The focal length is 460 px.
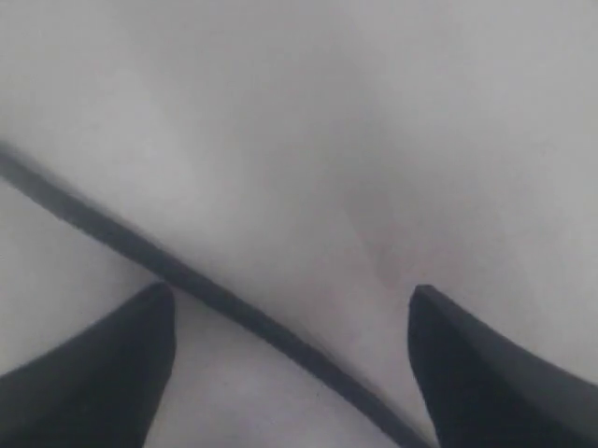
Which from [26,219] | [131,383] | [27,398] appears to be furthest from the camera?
[26,219]

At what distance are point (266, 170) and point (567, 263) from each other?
0.100 metres

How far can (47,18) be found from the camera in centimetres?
13.3

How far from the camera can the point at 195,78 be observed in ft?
0.443

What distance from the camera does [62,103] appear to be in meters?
0.132

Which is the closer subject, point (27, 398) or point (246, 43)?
point (27, 398)

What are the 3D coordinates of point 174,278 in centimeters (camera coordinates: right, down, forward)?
(-3.6, 2.2, 13.6)

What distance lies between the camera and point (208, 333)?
0.138 m

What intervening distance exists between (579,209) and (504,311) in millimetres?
40

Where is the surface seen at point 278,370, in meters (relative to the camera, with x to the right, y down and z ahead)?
(-0.006, 0.050, 0.140)

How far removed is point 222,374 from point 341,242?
53 millimetres

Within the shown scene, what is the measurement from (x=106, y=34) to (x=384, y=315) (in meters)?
0.116

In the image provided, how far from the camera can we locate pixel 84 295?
13.4cm

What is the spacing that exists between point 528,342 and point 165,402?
113 millimetres

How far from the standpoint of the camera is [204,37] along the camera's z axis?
0.443 feet

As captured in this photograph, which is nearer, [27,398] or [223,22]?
[27,398]

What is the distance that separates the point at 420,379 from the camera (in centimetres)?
11.1

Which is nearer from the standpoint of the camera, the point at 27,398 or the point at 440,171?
the point at 27,398

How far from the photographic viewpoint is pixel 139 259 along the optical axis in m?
0.135

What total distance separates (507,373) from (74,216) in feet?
0.383

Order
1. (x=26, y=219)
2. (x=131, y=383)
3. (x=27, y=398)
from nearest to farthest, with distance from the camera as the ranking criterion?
(x=27, y=398)
(x=131, y=383)
(x=26, y=219)

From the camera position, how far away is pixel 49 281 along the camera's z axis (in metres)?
0.133

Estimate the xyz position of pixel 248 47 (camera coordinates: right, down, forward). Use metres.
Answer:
(-0.014, -0.046, 0.136)
